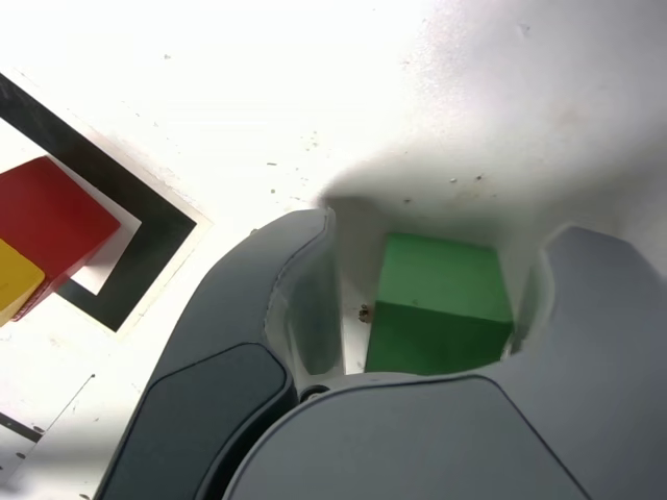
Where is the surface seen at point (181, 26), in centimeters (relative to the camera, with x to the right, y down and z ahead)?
(-4.6, -6.9, 12.5)

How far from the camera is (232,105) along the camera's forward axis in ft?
0.44

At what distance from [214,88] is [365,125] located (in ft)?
0.17

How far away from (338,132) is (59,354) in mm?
221

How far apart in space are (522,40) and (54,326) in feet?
0.85

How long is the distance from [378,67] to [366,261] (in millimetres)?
71

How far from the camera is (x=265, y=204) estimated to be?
154 mm

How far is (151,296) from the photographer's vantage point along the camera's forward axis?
0.20 metres

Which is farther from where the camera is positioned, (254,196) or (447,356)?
(254,196)

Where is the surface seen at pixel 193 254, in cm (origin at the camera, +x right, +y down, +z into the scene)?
(-5.9, 0.2, 17.6)

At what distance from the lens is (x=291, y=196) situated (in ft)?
0.49

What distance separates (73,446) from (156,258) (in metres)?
0.23

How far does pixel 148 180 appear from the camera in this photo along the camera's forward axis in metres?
0.16

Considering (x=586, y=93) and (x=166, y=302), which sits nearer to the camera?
(x=586, y=93)

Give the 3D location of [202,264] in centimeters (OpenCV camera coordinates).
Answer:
(-5.6, 0.6, 17.8)

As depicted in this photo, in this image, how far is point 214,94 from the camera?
0.441 feet

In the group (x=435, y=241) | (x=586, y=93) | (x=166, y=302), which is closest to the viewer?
(x=586, y=93)

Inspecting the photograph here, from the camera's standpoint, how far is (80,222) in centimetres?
16.0

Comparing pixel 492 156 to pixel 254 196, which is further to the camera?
pixel 254 196

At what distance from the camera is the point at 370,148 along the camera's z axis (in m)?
0.13

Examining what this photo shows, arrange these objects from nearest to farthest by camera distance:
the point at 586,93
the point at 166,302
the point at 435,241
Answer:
the point at 586,93 → the point at 435,241 → the point at 166,302

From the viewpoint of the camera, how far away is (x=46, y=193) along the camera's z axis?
155 millimetres

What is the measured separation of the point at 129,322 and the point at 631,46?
9.03 inches
